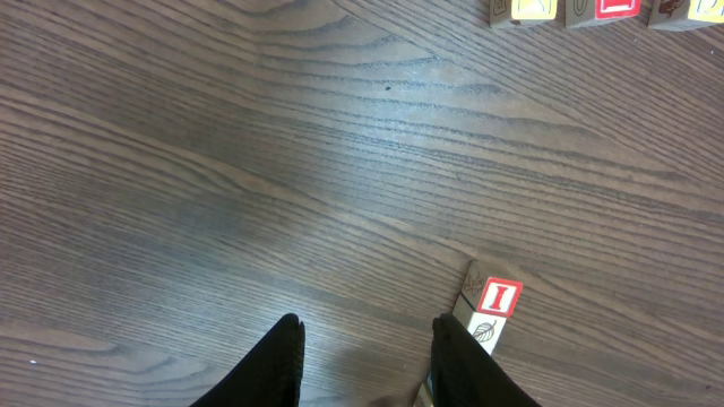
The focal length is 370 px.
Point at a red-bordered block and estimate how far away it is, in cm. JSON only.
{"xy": [501, 293], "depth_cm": 27.6}
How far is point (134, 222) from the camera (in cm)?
25.5
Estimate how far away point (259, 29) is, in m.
0.234
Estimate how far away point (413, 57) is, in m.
0.251
